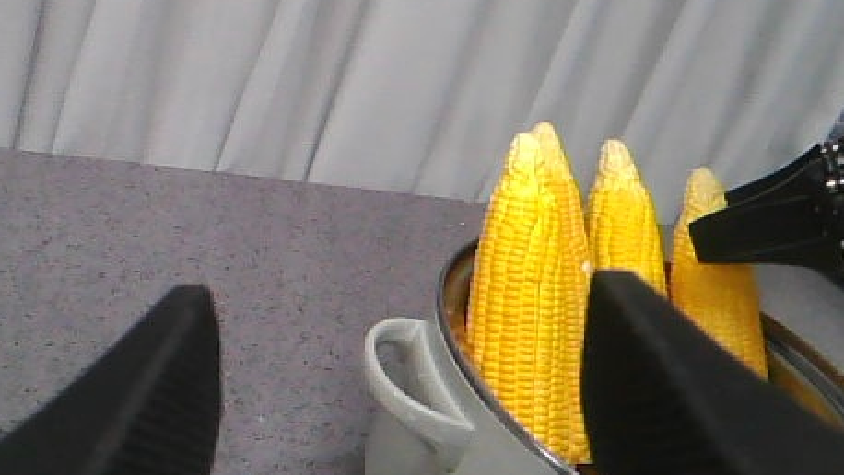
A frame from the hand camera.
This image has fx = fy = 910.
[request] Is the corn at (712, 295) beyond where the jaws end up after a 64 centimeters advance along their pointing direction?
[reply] no
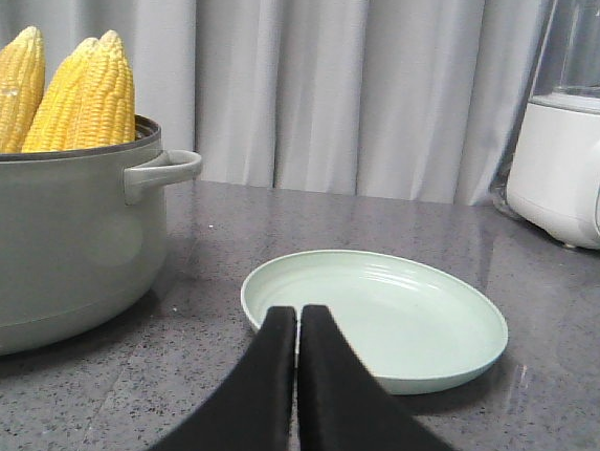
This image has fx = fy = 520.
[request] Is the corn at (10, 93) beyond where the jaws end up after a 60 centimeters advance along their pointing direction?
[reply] no
